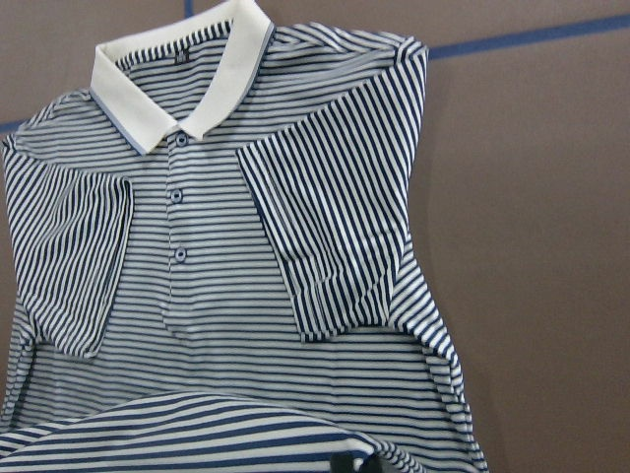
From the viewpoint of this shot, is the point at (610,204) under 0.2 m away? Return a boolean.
False
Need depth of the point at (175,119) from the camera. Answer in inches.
15.7 in.
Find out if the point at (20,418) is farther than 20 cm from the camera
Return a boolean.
True
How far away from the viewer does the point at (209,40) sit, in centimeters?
39.9 cm.
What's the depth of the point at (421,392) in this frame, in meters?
0.320 m.
